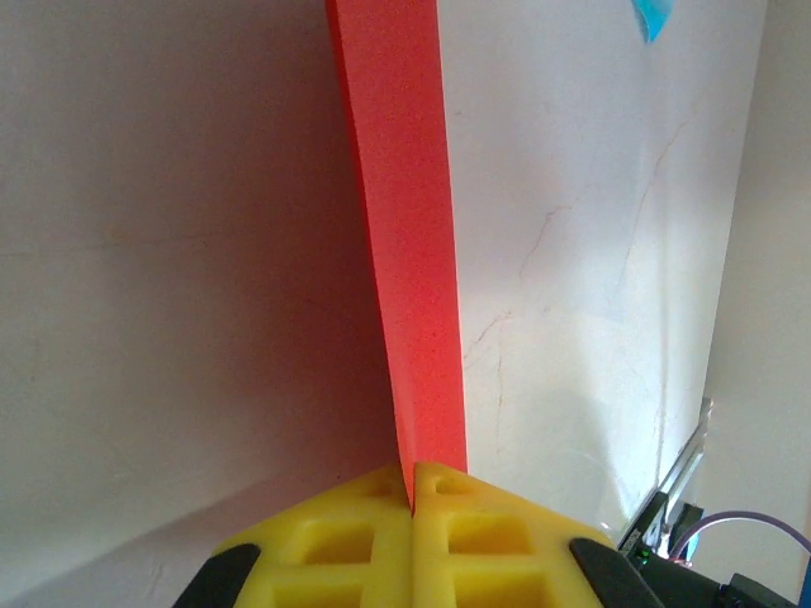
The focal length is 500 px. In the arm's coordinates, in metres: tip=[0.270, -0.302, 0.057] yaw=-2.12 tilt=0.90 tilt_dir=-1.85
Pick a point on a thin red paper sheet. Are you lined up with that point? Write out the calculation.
Thin red paper sheet: pixel (387, 41)
Where the gripper would land if it went straight down: (282, 425)
Offset right in the image ≈ 0.031 m
Offset up in the image ≈ 0.088 m
Image right, in the arm's axes = (cos(yaw), sin(yaw)) = (cos(-2.12), sin(-2.12)) = (-0.522, -0.853)
Image up, in the arm's axes = (-sin(yaw), cos(yaw)) = (0.853, -0.522)
Move = offset right · image right + offset up · image up = 0.031 · (-0.522, -0.853) + 0.088 · (0.853, -0.522) = (0.059, -0.072) m
Goal = tip + move = (0.270, -0.302) + (0.059, -0.072) = (0.329, -0.374) m
Distance to move = √(0.059² + (-0.072)²) = 0.093 m
Lined up (within 0.02 m)? 0.093 ≥ 0.02, so no
